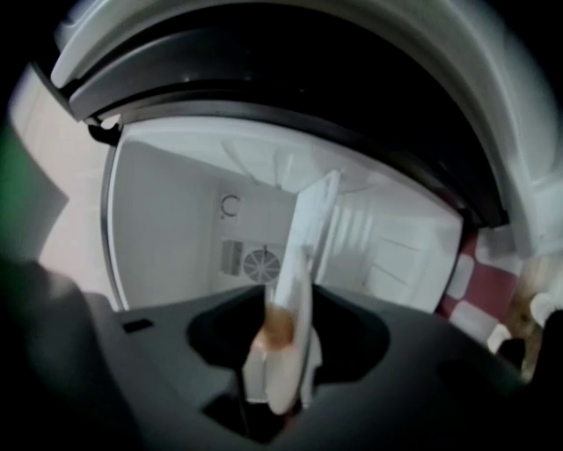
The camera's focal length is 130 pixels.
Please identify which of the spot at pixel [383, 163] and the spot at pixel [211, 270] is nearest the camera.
spot at pixel [383, 163]
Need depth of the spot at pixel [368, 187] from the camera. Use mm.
109
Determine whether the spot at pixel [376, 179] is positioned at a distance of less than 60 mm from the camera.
no
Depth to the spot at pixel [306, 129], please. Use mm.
64
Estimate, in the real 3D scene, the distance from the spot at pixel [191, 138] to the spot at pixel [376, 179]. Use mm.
144
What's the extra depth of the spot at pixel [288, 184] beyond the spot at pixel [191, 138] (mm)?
101
